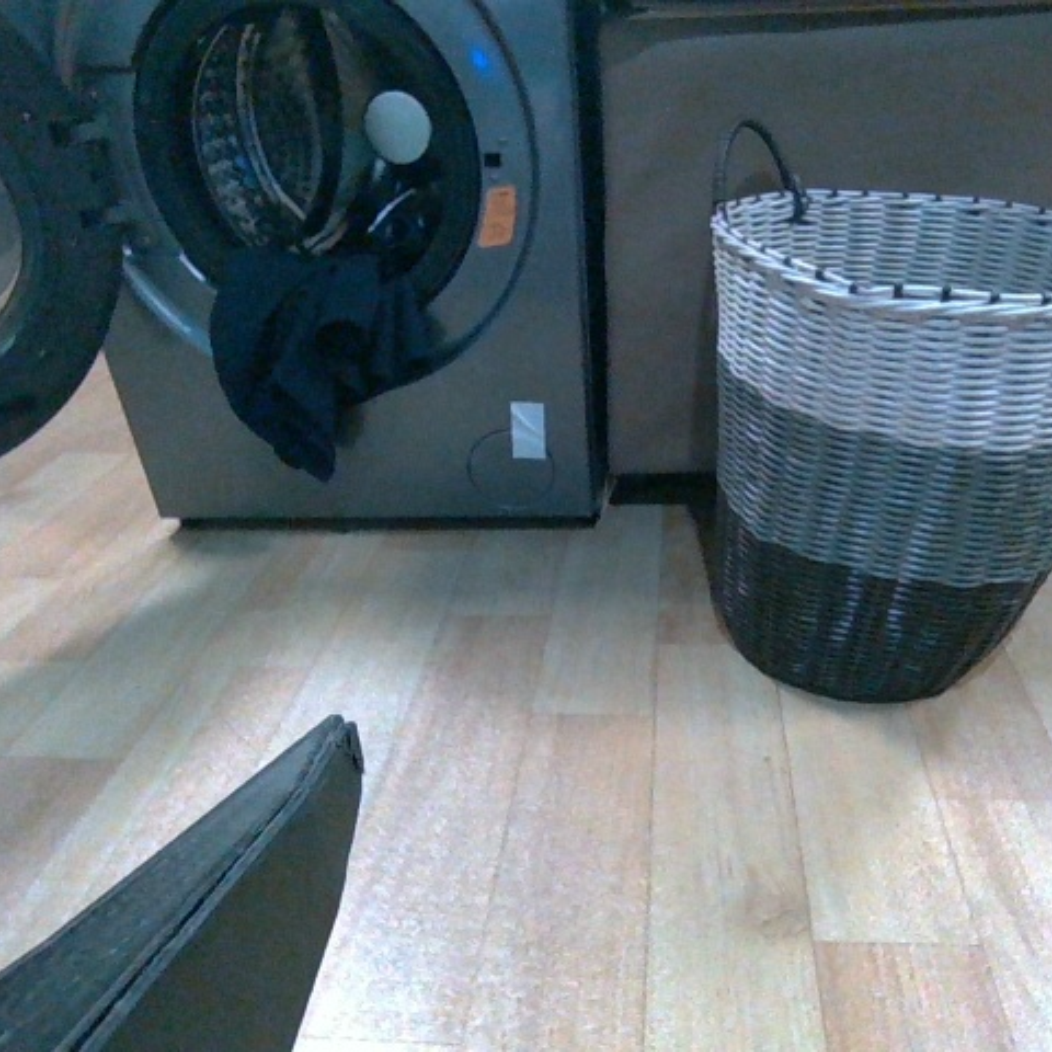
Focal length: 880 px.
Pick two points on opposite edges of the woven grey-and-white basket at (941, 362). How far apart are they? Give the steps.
Physical size: about 53.4 cm
Edges: (905, 698), (979, 199)
Apparent size = sqrt((979 - 905)^2 + (698 - 199)^2) = 504 px
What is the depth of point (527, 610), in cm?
103.8
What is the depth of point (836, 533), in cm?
81.1
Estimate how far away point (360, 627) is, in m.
1.012
